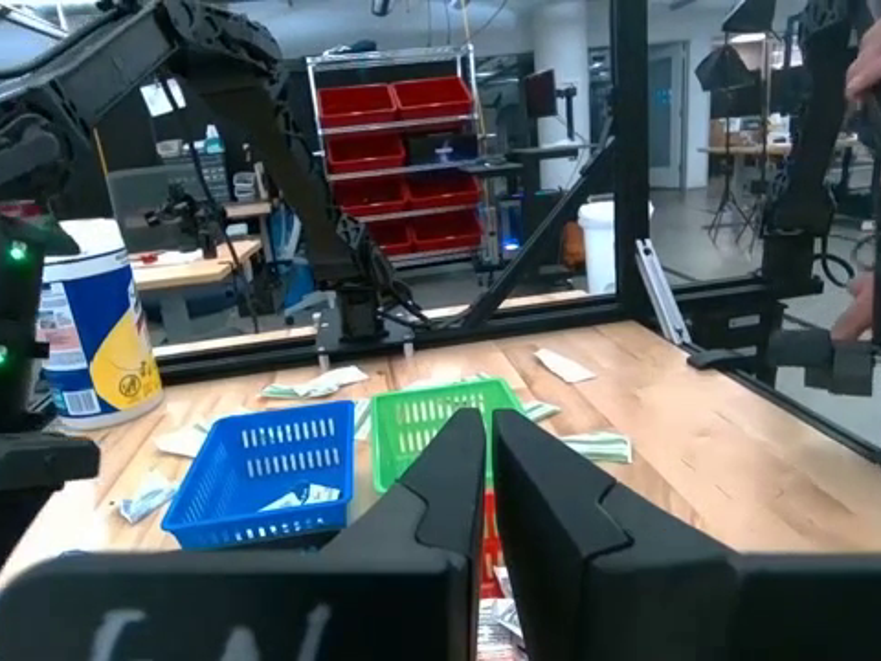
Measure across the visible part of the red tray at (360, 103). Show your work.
Actual span ≈ 40.3 cm
Opposite edges: (321, 108), (396, 102)
Span in the image = √((396 − 321)² + (108 − 102)²) = 75 px
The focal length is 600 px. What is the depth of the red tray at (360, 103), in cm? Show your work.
Distance from the camera = focal length × actual span / span in the image = 600 × 40.3 / 75 = 322.4 cm
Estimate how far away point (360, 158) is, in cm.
331.8
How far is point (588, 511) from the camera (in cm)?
6.8
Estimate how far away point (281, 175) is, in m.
0.603
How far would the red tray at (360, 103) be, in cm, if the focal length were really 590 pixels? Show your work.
Distance from the camera = focal length × actual span / span in the image = 590 × 40.3 / 75 = 317.0 cm
